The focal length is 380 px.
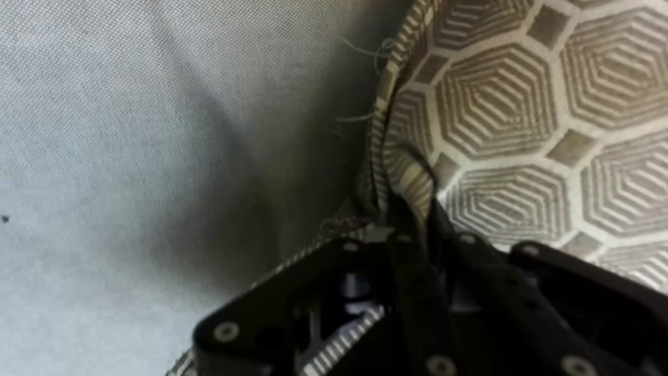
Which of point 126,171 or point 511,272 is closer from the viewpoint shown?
point 511,272

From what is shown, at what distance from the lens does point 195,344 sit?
8.0cm

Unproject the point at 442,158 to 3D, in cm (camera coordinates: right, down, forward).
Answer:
(3.9, -1.1, 14.2)

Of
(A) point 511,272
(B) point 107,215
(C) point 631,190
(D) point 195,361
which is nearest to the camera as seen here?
(D) point 195,361

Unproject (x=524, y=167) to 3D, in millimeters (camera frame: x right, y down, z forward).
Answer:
(68, -7, 139)

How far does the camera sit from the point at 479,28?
14.3cm

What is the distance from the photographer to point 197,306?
10.23 inches

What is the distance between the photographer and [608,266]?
14.3 centimetres

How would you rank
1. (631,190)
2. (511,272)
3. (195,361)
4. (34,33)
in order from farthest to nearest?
(34,33) → (631,190) → (511,272) → (195,361)

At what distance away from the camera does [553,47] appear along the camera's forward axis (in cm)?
13.8

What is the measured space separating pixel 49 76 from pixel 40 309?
0.135 metres

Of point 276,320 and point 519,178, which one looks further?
point 519,178

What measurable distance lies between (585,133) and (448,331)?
101 millimetres

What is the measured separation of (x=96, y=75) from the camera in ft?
0.628

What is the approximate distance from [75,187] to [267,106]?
0.112m

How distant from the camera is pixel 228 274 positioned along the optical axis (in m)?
0.259

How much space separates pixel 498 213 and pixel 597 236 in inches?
1.43

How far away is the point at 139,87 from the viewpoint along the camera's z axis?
0.200 metres

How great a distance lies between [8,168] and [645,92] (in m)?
0.281

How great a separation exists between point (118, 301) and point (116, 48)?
15.1cm

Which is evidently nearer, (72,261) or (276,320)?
(276,320)

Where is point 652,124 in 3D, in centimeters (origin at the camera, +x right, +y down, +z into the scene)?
(11.2, -2.2, 13.7)

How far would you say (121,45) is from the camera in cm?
19.0
